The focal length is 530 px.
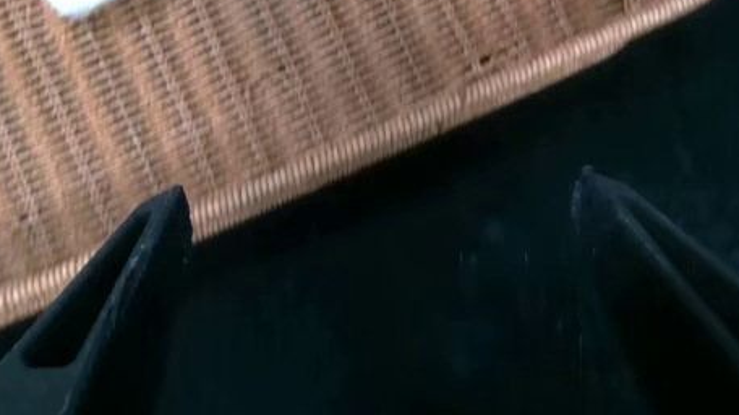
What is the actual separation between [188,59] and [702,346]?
0.246 meters

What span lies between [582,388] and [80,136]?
287 millimetres

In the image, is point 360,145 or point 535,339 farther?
point 535,339

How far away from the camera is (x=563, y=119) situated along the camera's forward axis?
28.9 centimetres

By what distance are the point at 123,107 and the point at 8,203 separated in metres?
0.073

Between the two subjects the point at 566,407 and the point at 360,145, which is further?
the point at 566,407

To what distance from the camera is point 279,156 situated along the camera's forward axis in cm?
26.3

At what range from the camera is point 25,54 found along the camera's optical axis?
248 millimetres

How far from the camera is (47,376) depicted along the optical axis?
70mm

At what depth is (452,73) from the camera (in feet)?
0.903

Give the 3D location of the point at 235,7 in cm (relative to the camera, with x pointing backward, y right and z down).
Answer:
(-26.4, -6.8, -10.2)

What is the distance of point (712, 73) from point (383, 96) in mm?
186

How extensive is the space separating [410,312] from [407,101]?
109 millimetres

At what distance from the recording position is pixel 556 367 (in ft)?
0.915

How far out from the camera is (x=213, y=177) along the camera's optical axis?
0.845ft

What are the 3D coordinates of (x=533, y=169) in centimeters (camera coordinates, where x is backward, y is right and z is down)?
(-28.6, 8.7, -2.0)

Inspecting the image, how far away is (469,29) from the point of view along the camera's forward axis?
0.278m

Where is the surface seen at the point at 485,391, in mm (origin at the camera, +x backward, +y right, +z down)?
(-273, 60, 95)

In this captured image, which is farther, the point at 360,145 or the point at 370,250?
the point at 370,250

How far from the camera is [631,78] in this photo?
295 mm

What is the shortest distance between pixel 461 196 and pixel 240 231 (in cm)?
11.6
